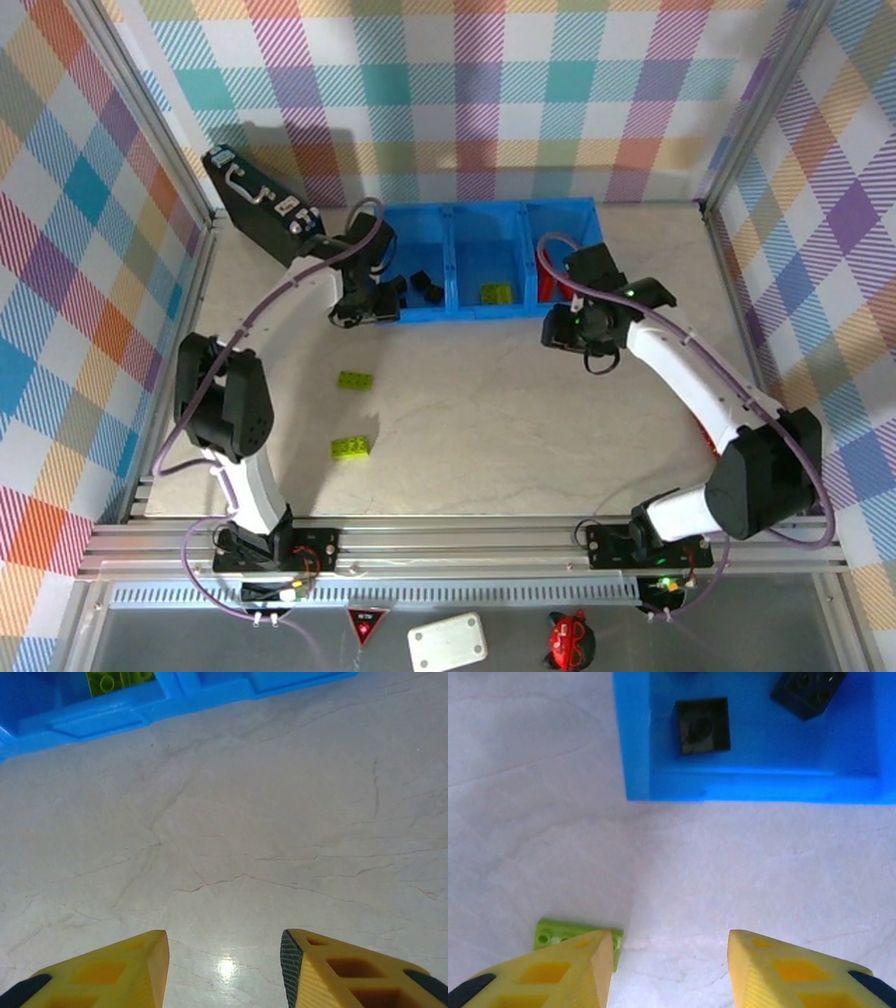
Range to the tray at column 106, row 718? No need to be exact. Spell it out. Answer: Twenty centimetres
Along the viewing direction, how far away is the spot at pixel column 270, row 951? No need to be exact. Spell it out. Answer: Twenty-four centimetres
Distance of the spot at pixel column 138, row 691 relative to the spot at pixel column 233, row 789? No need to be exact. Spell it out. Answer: Ten centimetres
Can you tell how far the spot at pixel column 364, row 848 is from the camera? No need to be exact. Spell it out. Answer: Twenty-two centimetres
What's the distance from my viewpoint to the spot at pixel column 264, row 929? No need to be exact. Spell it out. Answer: Twenty-four centimetres
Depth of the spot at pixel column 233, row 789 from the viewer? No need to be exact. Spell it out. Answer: Twenty-three centimetres
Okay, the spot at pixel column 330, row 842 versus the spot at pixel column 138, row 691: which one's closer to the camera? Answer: The spot at pixel column 138, row 691
